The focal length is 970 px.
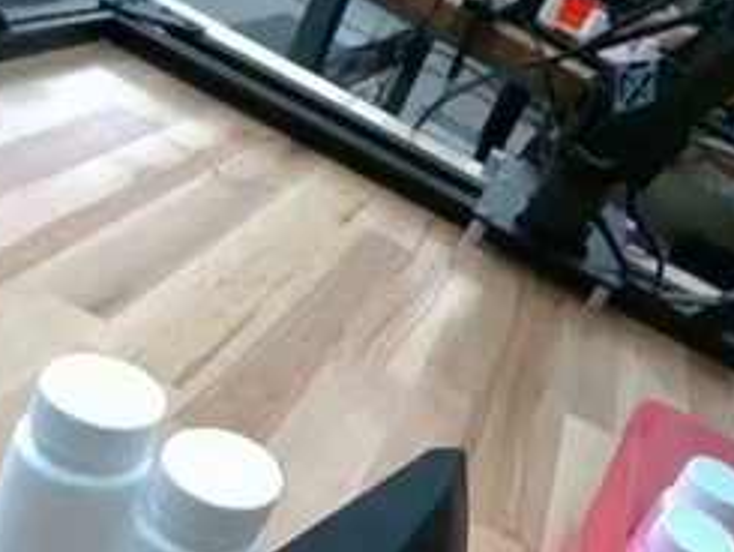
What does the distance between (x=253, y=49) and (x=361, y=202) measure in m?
0.227

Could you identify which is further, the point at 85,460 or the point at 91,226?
the point at 91,226

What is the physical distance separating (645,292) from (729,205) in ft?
3.693

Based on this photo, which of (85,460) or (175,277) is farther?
(175,277)

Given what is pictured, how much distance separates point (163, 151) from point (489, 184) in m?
0.268

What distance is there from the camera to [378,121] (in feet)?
2.854

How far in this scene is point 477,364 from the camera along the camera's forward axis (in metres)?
0.577

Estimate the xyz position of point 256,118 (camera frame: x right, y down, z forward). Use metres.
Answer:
(-0.078, -0.119, 0.785)

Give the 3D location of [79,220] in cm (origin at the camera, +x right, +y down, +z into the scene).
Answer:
(-14.2, -2.7, 54.2)

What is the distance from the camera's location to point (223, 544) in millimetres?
291

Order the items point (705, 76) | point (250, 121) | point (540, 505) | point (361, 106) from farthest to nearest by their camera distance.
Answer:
point (361, 106), point (250, 121), point (705, 76), point (540, 505)

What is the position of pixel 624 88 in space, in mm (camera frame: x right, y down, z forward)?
(187, -137, 692)

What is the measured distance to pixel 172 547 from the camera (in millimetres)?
291

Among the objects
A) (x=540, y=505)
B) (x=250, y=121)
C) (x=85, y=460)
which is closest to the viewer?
(x=85, y=460)

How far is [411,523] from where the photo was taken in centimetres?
8.5

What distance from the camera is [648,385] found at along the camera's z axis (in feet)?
2.134

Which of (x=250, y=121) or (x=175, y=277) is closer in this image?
(x=175, y=277)

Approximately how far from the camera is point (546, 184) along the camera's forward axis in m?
0.751

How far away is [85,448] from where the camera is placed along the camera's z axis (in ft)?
0.978

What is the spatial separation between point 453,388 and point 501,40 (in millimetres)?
1231

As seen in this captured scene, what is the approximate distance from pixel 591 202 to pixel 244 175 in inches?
10.16

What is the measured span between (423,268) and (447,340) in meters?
0.090

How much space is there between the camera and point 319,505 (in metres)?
0.411
